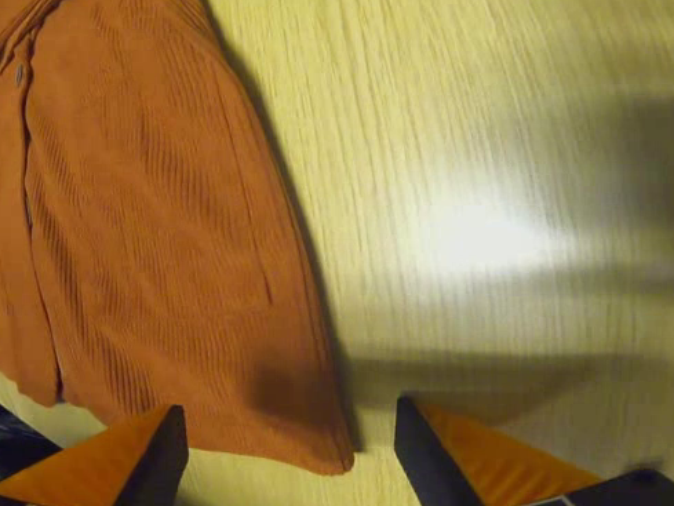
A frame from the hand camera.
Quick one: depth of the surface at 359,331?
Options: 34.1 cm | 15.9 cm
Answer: 15.9 cm
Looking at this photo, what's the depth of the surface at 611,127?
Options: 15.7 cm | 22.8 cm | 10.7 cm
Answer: 10.7 cm
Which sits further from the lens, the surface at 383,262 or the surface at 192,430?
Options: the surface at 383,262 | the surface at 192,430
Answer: the surface at 192,430
